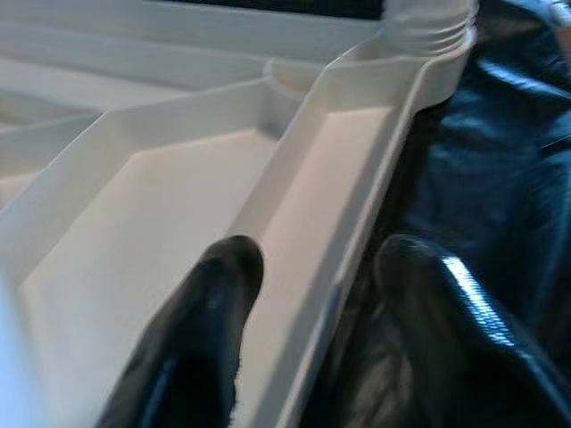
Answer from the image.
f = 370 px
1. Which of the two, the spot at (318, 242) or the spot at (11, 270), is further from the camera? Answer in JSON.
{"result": "spot at (11, 270)"}
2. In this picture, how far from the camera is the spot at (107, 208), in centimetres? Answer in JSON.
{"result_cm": 20.1}
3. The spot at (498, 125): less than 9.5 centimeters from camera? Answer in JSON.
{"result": false}
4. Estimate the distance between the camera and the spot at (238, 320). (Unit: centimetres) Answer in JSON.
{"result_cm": 7.8}
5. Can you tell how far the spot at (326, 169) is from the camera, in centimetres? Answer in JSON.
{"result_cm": 18.5}
